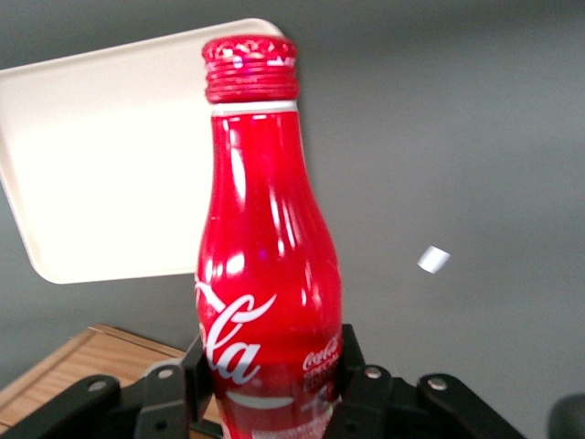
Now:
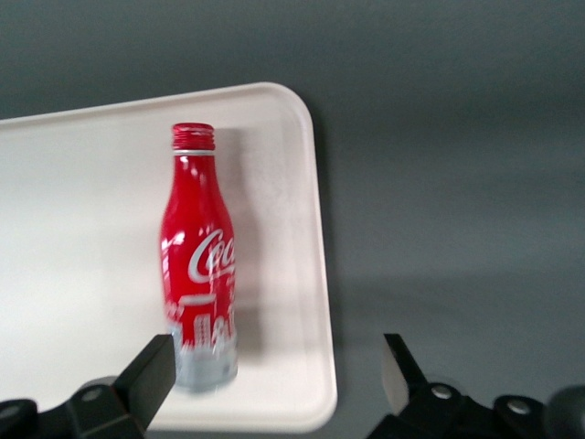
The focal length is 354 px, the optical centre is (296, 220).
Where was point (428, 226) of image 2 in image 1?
[378, 123]
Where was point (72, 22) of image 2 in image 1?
out of view
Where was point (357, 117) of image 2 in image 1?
[325, 45]
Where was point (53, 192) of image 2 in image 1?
[105, 116]
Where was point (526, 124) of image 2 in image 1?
[444, 44]
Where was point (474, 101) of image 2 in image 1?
[408, 28]
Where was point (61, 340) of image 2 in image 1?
[120, 227]
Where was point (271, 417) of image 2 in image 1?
hidden
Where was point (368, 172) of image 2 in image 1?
[335, 86]
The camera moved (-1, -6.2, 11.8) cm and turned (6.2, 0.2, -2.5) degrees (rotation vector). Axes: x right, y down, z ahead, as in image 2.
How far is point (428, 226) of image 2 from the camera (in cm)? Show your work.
Same point in image 1: (378, 123)
Lens distortion: small
Without the rotation = (378, 123) rotated by (-6.2, -0.2, 2.5) degrees = (378, 167)
Disparity in y = 167 - 226 = -59 px
Pixels from centre = 167 - 220 = -53 px
Depth = (focal length * move down - pixels from centre * move ahead) / disparity = (354 * (-6.2) - (-53) * 11.8) / (-59) = (-2194.8 - (-625.4)) / (-59) = -1569.4 / (-59) = 26.6 cm
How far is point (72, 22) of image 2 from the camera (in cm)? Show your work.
Same point in image 1: out of view, so can't triangulate
Depth ~ 28.5 cm
